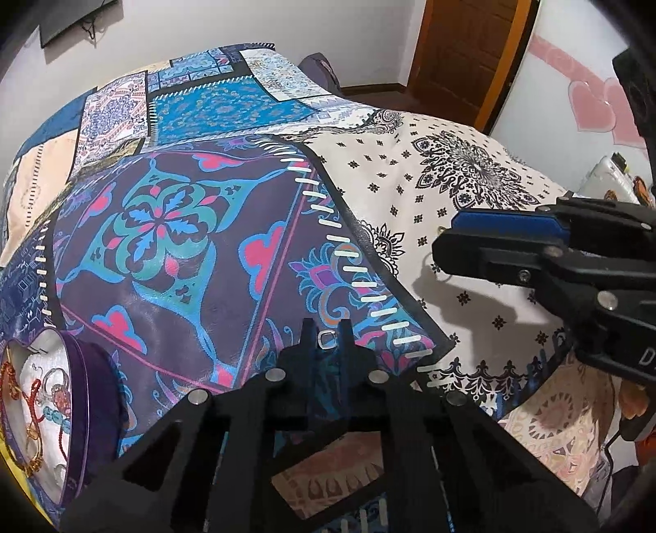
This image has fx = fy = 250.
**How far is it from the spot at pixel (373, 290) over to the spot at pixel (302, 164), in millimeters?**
Roughly 90 millimeters

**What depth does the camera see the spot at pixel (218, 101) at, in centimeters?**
Roughly 35.2 centimeters

